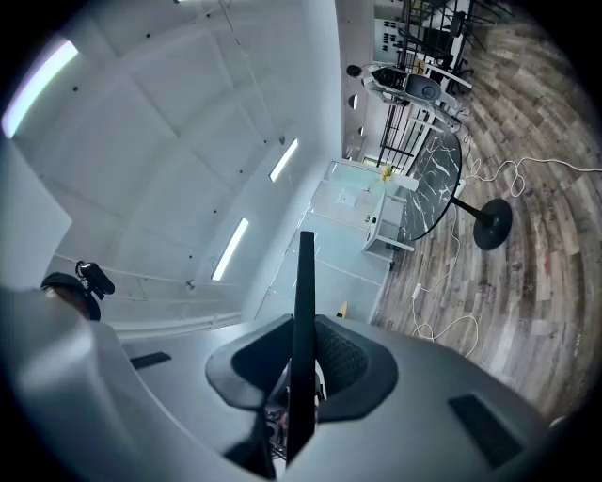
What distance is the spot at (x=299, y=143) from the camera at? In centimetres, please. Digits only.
404.9
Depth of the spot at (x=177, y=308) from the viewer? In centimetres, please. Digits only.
214.8
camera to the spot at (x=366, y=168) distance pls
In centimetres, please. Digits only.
384.7
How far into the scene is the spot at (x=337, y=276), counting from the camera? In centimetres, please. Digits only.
314.4
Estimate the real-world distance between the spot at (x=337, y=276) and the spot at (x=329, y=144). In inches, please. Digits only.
151.8
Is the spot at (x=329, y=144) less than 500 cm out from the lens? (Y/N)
Y
